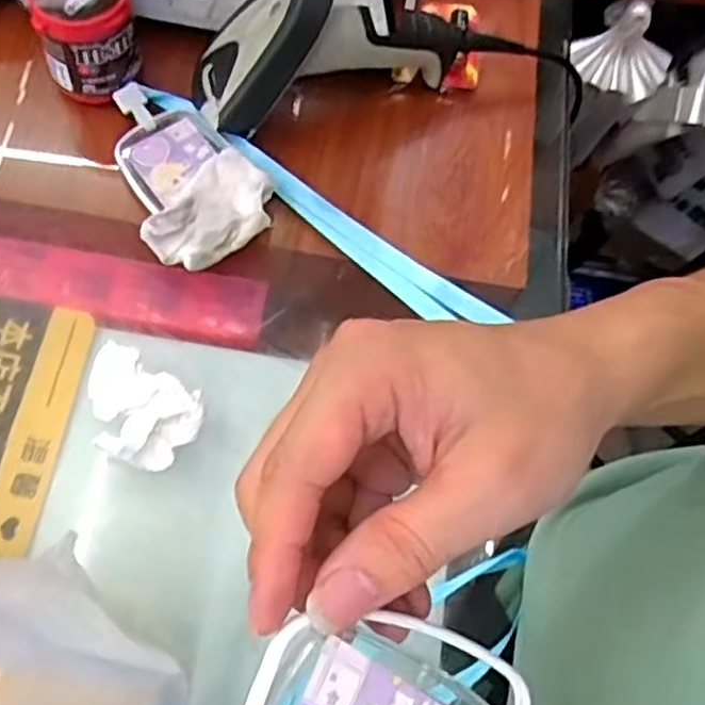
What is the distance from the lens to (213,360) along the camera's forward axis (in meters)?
0.484

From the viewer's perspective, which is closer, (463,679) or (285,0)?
(463,679)

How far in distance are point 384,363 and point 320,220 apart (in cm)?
31.2

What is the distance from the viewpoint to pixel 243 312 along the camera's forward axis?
1.765ft

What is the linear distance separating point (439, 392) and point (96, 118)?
417mm

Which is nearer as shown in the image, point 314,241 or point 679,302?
point 679,302

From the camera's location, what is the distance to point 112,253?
0.536 metres

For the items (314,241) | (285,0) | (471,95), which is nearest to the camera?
(285,0)

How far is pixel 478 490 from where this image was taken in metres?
0.212

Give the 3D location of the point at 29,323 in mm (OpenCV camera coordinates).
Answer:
(-219, -20, 495)

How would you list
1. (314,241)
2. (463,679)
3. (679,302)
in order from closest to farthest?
(463,679) < (679,302) < (314,241)

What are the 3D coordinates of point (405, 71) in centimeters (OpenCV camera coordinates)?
(3.7, -20.5, 55.8)

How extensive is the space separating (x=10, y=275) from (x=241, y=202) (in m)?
0.186

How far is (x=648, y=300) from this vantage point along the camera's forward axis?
10.35 inches

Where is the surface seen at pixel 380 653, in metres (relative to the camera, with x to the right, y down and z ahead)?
(0.008, 0.089, 0.229)

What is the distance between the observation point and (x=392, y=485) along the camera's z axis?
269mm

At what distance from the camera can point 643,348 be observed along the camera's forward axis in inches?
9.80

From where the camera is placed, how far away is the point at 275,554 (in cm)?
20.9

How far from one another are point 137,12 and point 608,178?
105.4cm

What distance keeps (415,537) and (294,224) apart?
335 millimetres

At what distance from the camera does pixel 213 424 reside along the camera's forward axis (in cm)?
45.5

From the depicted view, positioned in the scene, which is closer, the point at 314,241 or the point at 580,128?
the point at 314,241

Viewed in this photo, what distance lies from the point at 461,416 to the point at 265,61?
343mm
